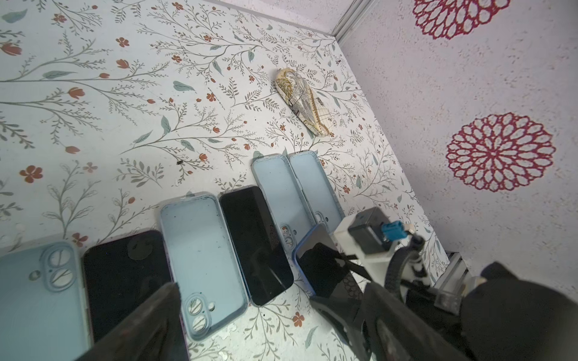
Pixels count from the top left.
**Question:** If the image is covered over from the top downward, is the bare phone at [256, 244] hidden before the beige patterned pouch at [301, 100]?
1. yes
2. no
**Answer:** 2

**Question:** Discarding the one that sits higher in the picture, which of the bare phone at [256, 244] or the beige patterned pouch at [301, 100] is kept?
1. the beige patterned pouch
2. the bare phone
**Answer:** 2

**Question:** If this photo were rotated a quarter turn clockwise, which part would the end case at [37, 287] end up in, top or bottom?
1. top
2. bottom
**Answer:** 1

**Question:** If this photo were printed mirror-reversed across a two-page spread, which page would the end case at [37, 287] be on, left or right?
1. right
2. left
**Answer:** 1

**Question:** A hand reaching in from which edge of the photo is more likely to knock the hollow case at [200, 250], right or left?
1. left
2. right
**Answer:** 1

